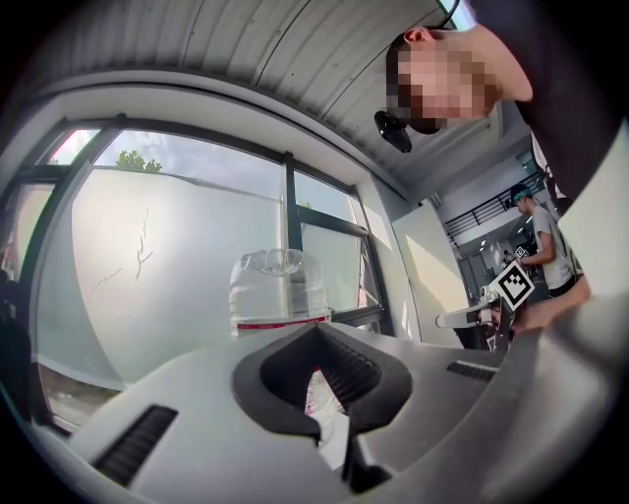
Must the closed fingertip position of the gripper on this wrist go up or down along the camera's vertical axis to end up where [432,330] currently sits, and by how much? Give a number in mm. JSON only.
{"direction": "down", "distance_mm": 578}

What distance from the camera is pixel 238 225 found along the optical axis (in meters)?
0.87

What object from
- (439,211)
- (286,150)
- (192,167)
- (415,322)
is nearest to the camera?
(192,167)

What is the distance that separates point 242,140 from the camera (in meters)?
1.09

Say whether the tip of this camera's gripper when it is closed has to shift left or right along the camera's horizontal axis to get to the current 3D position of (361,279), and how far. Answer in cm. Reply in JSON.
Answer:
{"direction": "right", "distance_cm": 42.8}

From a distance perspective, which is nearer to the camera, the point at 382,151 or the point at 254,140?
the point at 254,140

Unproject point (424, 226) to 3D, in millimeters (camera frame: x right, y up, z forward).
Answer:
(933, 197, 1074)

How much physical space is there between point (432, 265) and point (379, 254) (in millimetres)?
522

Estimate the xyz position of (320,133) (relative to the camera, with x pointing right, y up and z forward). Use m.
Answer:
(0.073, 1.144, 1.229)

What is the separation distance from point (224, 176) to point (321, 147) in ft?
3.08

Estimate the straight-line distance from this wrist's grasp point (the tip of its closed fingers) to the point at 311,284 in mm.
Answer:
187

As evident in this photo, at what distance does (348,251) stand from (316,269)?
3.415ft

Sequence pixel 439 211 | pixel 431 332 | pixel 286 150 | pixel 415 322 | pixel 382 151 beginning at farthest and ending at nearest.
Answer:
1. pixel 439 211
2. pixel 382 151
3. pixel 286 150
4. pixel 415 322
5. pixel 431 332

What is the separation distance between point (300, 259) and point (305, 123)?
4.718ft

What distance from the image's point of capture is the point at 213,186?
0.85 meters

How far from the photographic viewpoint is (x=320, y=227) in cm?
122.9

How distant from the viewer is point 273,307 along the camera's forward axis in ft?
0.83

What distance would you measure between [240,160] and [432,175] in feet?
8.99

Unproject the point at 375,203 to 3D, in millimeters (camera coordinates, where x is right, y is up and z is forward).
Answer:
(684, 515, 1512)

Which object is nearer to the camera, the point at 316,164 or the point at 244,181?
the point at 244,181

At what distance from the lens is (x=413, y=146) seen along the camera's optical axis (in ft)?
4.95

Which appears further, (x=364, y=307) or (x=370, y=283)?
(x=370, y=283)

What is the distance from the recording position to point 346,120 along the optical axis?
1.26 m

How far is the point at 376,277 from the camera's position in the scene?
1354 mm

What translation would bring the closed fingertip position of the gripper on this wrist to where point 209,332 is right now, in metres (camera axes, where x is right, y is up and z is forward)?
(-0.511, -0.346, 0.470)

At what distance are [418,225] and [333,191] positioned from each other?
99.6 cm

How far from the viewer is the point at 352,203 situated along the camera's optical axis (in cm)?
175.7
